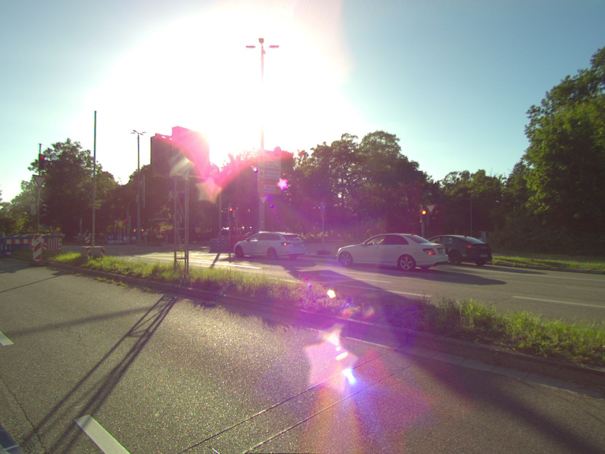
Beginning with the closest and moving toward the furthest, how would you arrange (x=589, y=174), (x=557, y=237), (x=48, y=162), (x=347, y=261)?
(x=347, y=261) → (x=589, y=174) → (x=557, y=237) → (x=48, y=162)

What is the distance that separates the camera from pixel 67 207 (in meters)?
63.6

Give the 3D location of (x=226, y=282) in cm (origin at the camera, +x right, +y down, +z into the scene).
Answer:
(-167, 118, 818)

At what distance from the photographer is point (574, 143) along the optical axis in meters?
23.5

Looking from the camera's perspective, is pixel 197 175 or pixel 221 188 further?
pixel 221 188

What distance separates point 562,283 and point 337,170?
60.3 m

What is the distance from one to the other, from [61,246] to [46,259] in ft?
3.11

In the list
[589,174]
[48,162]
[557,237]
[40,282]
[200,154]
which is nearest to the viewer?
[200,154]

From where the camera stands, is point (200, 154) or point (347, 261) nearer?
point (200, 154)

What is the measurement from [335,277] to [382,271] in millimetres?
3287

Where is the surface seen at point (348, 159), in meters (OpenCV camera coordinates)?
(8.31, -11.91, 69.26)

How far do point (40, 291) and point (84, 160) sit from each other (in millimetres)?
68645

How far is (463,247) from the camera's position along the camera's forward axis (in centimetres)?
1817

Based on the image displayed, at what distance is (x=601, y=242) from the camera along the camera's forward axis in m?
22.1

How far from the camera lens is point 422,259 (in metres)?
14.1

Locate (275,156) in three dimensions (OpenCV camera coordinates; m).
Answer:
(-1.97, -4.97, 27.12)

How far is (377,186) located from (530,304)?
74508 millimetres

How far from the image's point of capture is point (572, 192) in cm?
2442

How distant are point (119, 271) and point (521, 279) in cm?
1260

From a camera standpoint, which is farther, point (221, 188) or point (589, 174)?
point (221, 188)

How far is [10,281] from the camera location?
1089 centimetres

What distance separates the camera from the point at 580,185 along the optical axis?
975 inches

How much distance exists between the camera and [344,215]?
2783 inches
